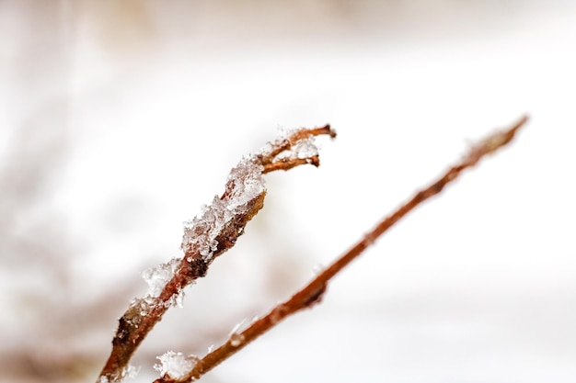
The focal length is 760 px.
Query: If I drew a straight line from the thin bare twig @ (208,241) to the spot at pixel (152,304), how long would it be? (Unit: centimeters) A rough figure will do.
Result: Best guess: 1 cm.
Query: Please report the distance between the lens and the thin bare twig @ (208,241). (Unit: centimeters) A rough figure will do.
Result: Approximately 10 cm.
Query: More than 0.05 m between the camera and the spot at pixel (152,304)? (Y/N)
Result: Y
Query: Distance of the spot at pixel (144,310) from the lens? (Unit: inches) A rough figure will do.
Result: 4 in, roughly.
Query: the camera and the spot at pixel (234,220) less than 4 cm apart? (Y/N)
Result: N
